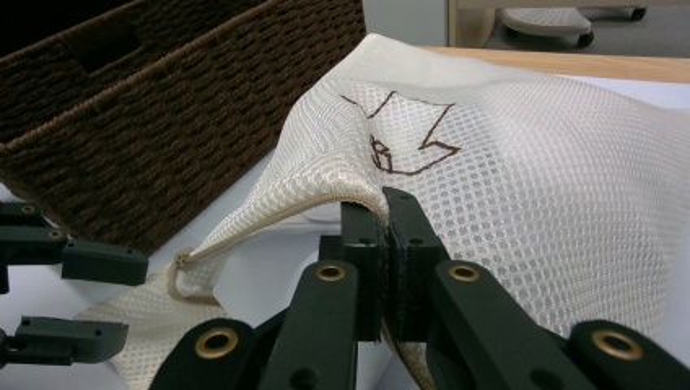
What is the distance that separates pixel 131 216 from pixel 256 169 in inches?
4.49

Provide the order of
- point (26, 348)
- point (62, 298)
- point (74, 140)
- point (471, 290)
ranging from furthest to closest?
point (62, 298) > point (74, 140) > point (26, 348) > point (471, 290)

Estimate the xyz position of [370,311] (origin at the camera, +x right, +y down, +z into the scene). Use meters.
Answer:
(0.006, 0.027, 0.082)

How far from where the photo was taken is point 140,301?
20.9 centimetres

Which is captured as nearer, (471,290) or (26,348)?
(471,290)

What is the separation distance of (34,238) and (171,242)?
110 millimetres

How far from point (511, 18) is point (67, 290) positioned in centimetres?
182.7

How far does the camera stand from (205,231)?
11.48 inches

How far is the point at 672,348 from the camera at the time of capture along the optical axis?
0.543 ft

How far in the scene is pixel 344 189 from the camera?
3.84 inches

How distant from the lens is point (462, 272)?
0.073m

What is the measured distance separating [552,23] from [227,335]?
5.990 ft

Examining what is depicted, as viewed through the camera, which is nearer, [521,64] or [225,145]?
[225,145]

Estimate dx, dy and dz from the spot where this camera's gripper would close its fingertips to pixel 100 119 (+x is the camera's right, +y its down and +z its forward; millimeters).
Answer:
(-169, -56, 118)

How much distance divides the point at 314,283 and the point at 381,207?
0.035 meters

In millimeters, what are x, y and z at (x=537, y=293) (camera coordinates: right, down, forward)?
(63, 32, 115)

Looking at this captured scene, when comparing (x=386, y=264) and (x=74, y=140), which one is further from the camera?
(x=74, y=140)

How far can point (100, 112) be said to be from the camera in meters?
0.229

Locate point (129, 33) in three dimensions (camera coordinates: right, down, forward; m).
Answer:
(-0.274, -0.206, 0.447)

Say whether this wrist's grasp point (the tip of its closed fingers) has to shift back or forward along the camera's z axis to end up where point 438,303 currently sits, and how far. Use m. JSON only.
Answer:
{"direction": "back", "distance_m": 0.043}

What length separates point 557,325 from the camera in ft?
0.377

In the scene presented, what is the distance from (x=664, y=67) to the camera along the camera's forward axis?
34.8 centimetres

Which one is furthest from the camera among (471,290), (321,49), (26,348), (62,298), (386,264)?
(321,49)

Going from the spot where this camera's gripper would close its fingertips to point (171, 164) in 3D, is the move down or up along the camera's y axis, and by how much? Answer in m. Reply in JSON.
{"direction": "up", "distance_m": 0.030}

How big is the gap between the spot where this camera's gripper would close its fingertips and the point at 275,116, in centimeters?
26.0

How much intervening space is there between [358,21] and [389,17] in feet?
3.584

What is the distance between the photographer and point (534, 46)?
5.071 feet
